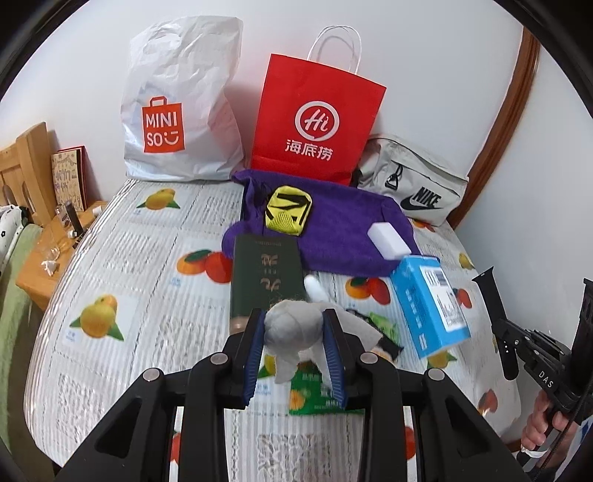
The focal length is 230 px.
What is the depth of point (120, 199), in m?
0.336
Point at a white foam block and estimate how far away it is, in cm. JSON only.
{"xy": [384, 235], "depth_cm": 39.3}
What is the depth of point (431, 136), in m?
0.512
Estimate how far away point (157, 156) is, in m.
0.329
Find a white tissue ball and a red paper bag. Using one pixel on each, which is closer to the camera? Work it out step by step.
White tissue ball: pixel (293, 325), depth ≈ 10.9 cm
Red paper bag: pixel (318, 111), depth ≈ 36.7 cm
Comparison: 10.9 < 36.7
Closer to the camera: white tissue ball
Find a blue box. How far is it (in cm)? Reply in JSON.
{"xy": [435, 320], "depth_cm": 26.3}
